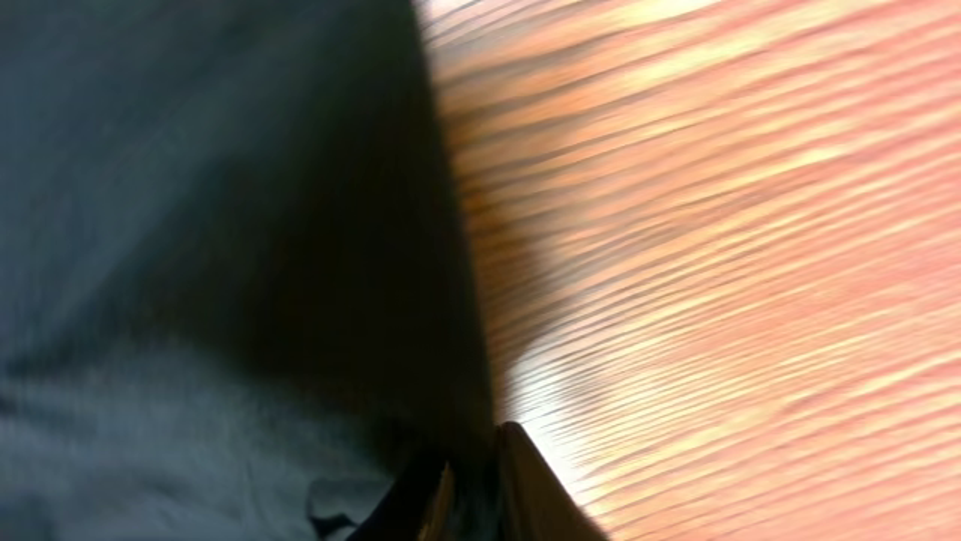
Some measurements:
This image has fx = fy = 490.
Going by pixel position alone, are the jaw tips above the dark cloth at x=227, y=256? no
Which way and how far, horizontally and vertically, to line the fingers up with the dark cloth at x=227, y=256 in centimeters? left 8.0 cm and up 1.0 cm
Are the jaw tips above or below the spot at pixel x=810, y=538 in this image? above
